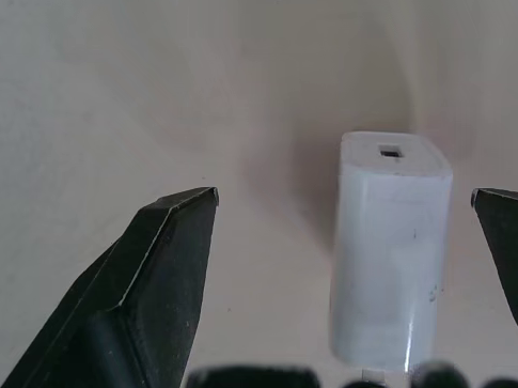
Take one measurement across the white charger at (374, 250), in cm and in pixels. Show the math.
True size: about 2.5 cm
Opposite edges: (334, 248), (445, 256)
Size in pixels = sqrt((445 - 334)^2 + (256 - 248)^2) = 111 px
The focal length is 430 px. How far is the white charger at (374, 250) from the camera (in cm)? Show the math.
Depth = focal length * true size / size in pixels = 430 * 2.5 / 111 = 9.7 cm
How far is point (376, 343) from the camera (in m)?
0.095
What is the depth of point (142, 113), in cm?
11.8
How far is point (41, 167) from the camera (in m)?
0.124
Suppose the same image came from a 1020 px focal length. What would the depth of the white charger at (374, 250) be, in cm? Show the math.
Depth = focal length * true size / size in pixels = 1020 * 2.5 / 111 = 23.0 cm
